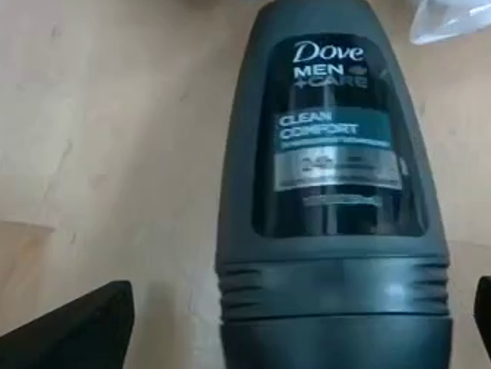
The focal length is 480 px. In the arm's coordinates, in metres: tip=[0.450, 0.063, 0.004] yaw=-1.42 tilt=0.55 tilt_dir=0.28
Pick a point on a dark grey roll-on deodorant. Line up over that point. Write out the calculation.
Dark grey roll-on deodorant: at (333, 214)
Where the gripper would land: (316, 304)
Error right in the image: about 0.003 m
Error up in the image: about 0.016 m
Image right, in the arm's axes = (cos(yaw), sin(yaw)) = (cos(-1.42), sin(-1.42)) = (0.150, -0.989)
Image up, in the arm's axes = (-sin(yaw), cos(yaw)) = (0.989, 0.150)
Move = error right * image right + error up * image up = 0.003 * (0.150, -0.989) + 0.016 * (0.989, 0.150) = (0.016, -0.001) m
Goal = tip + move = (0.450, 0.063) + (0.016, -0.001) = (0.466, 0.062) m
Length of the move = sqrt(0.016^2 + (-0.001)^2) = 0.016 m
Lined up before moving (within 0.02 m)? 0.016 < 0.02, so yes
